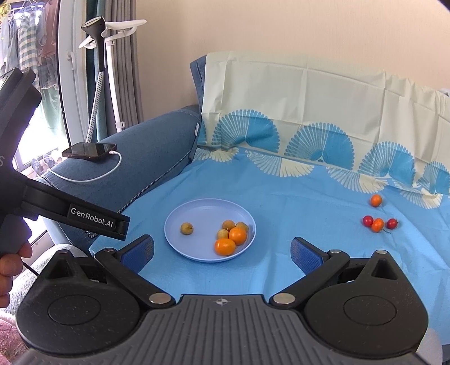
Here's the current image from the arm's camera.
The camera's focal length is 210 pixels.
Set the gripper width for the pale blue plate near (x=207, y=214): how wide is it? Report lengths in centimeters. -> 19.6 centimeters
